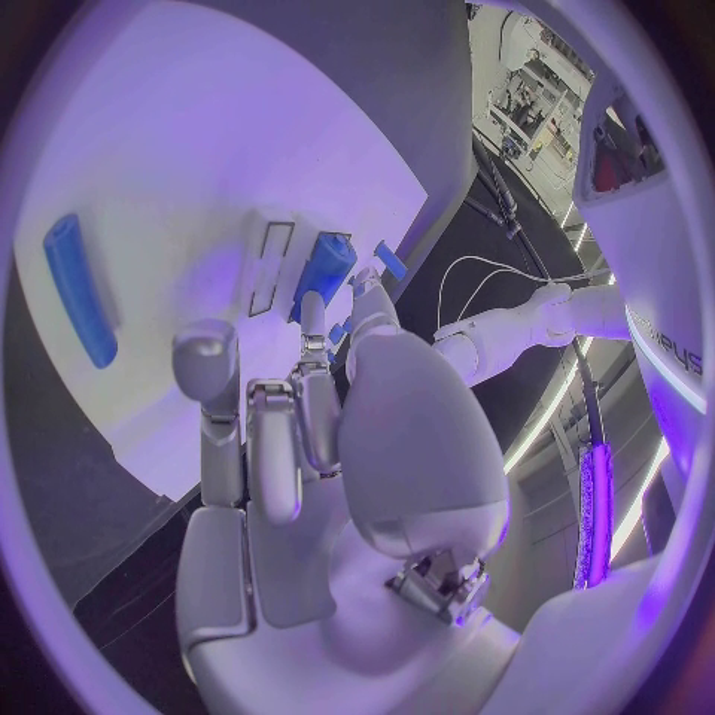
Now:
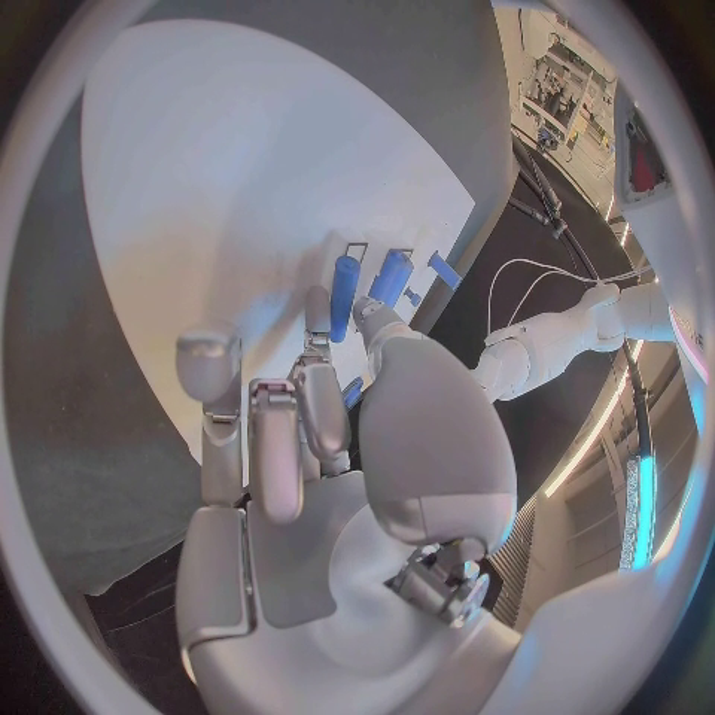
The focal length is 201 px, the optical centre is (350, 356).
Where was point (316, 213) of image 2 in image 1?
[233, 189]
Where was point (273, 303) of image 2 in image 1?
[187, 291]
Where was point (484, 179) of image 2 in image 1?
[440, 173]
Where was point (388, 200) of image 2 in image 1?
[323, 178]
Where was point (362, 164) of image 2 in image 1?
[291, 135]
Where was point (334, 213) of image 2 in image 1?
[255, 189]
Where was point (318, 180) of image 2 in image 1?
[234, 151]
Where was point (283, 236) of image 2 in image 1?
[194, 214]
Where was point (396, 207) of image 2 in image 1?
[334, 188]
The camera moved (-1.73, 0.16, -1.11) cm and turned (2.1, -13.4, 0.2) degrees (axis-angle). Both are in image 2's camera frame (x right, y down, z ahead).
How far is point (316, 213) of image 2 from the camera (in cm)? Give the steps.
In image 1: (233, 189)
Lens distortion: too large to triangulate
Depth ~ 9.1 cm
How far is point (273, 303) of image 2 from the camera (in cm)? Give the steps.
In image 1: (187, 291)
Lens distortion: too large to triangulate
Depth ~ 10.8 cm
